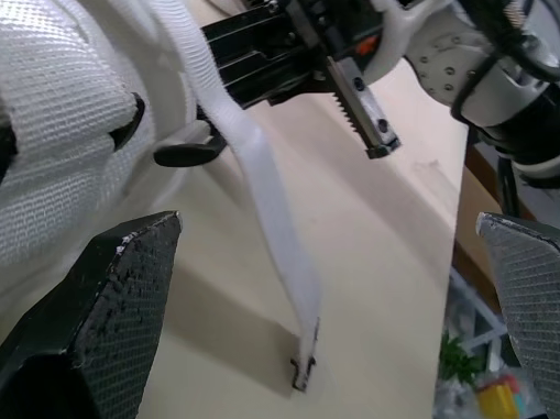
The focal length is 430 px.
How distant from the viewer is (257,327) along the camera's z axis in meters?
0.181

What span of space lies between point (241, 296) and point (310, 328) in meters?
0.032

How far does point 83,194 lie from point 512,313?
9.3 cm

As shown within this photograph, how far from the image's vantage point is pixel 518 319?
0.280ft

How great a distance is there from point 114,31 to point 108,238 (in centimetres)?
5.8

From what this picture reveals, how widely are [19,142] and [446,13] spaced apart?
0.202 meters

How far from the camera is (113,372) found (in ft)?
0.226

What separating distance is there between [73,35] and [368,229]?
0.733 ft

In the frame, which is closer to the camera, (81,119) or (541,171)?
(81,119)

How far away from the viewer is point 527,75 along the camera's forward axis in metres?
0.219

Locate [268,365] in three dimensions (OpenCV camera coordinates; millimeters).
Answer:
(-4, 62, 174)

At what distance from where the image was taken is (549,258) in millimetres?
75

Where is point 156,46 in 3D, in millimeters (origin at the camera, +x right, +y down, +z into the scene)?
(-32, -43, 112)

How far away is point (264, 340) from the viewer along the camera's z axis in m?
0.180

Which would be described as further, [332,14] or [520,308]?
[332,14]

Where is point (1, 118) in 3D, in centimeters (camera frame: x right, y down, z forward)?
(-4.4, -1.4, 6.8)

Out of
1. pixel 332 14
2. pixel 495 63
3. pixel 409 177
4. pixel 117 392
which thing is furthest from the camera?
pixel 409 177

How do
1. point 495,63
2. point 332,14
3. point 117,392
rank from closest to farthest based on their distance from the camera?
point 117,392, point 332,14, point 495,63

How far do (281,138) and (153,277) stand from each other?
0.190 m

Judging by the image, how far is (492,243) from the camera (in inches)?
3.80

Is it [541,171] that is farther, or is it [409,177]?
[409,177]

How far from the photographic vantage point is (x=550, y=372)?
75 mm

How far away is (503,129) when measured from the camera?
0.798 feet
